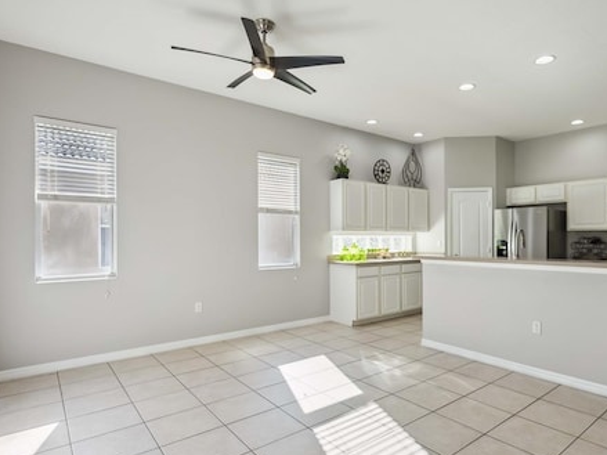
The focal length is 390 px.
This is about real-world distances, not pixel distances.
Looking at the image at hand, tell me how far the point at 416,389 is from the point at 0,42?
15.8 feet

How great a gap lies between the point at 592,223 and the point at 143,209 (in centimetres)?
607

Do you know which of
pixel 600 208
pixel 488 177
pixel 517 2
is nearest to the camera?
pixel 517 2

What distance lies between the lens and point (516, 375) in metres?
3.48

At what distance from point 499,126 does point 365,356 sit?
4190 mm

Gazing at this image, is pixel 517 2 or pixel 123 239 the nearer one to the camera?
pixel 517 2

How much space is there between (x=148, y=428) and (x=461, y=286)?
10.4ft

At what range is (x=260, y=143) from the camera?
17.6 ft

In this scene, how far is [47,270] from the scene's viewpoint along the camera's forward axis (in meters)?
4.08

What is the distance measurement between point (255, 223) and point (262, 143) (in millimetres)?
1085

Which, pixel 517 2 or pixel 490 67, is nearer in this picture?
pixel 517 2

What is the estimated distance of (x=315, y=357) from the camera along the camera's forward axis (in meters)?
4.23

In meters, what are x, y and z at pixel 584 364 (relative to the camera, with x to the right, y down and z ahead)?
(2.44, 1.19, 3.11)

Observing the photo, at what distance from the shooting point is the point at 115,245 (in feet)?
14.3

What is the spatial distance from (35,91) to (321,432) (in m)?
3.98

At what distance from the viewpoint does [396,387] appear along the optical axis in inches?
129

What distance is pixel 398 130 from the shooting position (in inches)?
250

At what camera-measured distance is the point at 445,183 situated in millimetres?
6660

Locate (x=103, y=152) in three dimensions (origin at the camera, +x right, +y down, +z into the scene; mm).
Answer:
(-2051, -770, 4362)

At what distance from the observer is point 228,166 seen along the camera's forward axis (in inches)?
201

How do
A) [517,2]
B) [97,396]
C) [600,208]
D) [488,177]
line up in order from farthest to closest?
[488,177] → [600,208] → [97,396] → [517,2]

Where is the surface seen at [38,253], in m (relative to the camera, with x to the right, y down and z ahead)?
(-2.47, 0.26, 4.01)

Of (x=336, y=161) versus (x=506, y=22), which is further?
(x=336, y=161)
